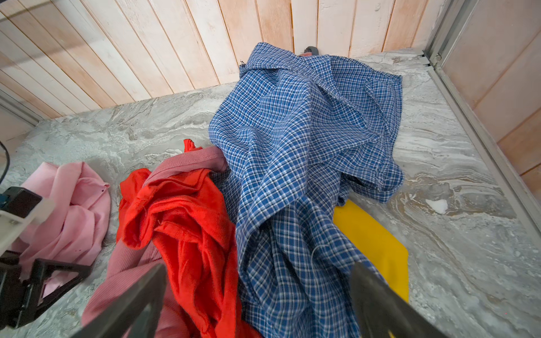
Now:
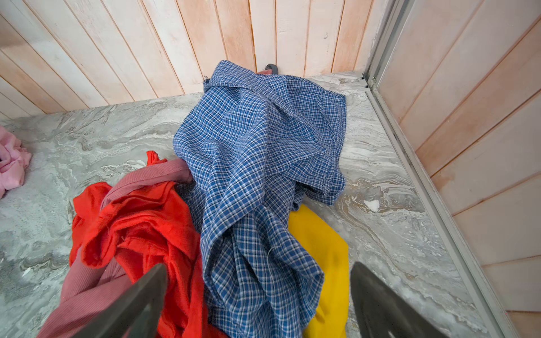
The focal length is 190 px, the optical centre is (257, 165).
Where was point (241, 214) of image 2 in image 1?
[282, 204]
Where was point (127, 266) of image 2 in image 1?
[163, 251]
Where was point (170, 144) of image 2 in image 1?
[206, 133]
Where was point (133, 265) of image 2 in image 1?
[169, 250]
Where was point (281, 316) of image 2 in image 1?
[326, 327]
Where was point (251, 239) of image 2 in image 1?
[292, 234]
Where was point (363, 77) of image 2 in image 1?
[423, 54]
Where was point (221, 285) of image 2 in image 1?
[257, 282]
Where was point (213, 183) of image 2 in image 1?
[249, 170]
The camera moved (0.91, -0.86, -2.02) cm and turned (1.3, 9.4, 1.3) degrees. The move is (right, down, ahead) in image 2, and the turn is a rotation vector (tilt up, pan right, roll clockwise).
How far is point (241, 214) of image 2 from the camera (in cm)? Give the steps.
Match in image 1: (282, 204)
Lens distortion: small
With the camera's turn undone = (282, 204) rotated by (-1.3, -9.4, -1.3) degrees = (252, 208)
Parallax in x = 252 - 241 = 11 px
Pixels from centre = 252 - 257 = -5 px
Depth = (focal length · move right - pixels from centre · move ahead) / parallax = (190 · 0.91 - (-5) · (-2.02)) / 11 = (172.9 - 10.1) / 11 = 162.8 / 11 = 14.8 cm
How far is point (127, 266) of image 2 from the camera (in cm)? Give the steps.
Match in image 1: (163, 251)
Lens distortion: small, but non-square pixels can throw off triangulation
Depth ≈ 17.5 cm
